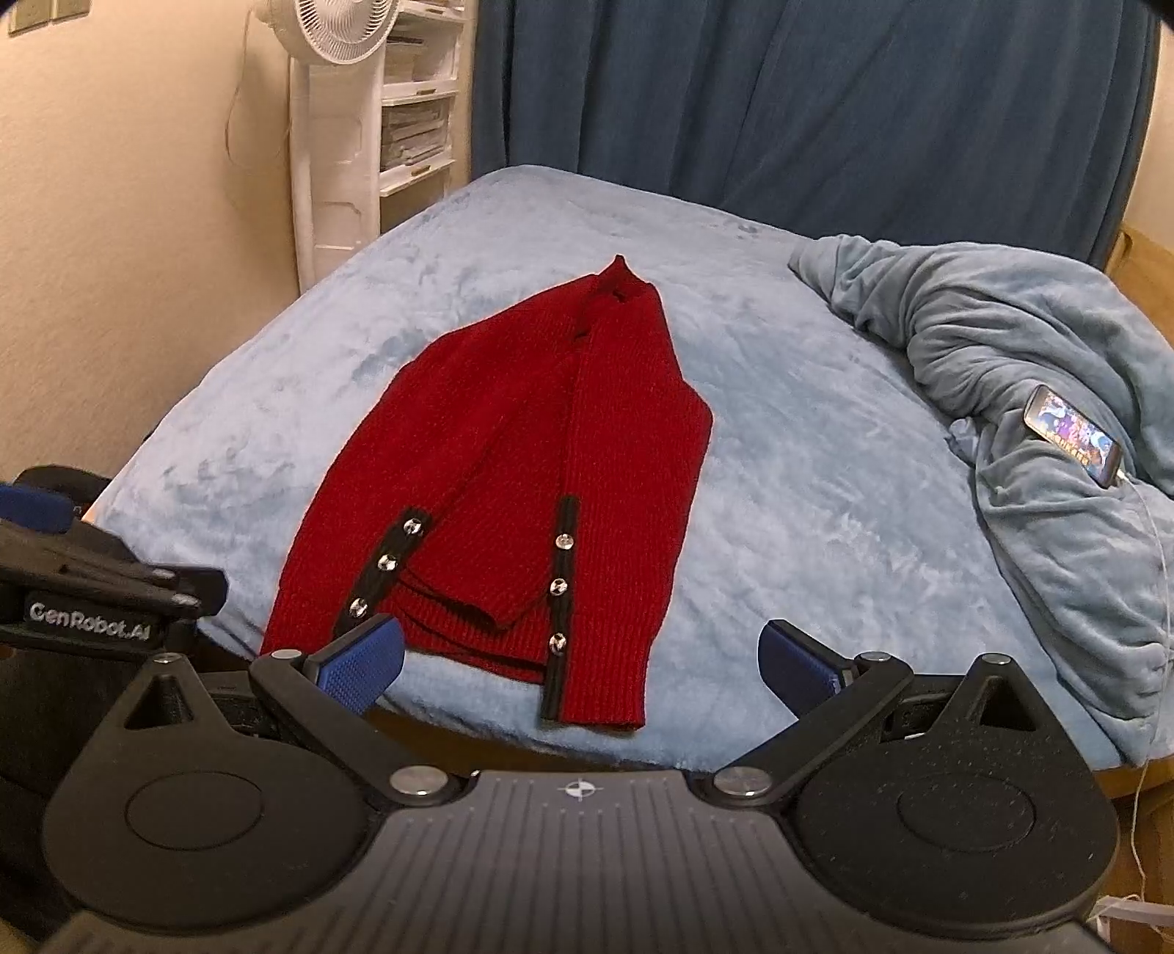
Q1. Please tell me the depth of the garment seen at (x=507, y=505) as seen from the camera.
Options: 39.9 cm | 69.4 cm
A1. 39.9 cm

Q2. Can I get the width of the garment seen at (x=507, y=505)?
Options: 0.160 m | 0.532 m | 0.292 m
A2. 0.292 m

